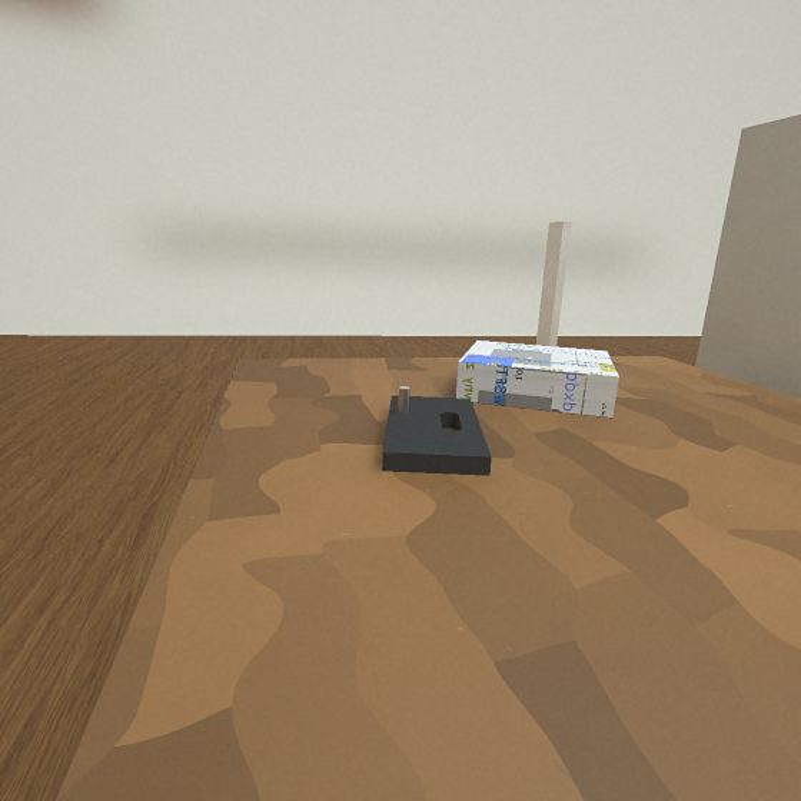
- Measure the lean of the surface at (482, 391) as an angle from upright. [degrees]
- 0°.
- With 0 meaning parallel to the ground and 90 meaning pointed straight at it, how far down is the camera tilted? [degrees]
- 16°.
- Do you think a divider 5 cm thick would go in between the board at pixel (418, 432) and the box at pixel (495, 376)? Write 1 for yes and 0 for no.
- 0
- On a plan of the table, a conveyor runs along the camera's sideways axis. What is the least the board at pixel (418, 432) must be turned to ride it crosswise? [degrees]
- 1°.
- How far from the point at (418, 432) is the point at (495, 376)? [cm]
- 15 cm.
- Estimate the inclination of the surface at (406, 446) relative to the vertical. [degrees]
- 88°.
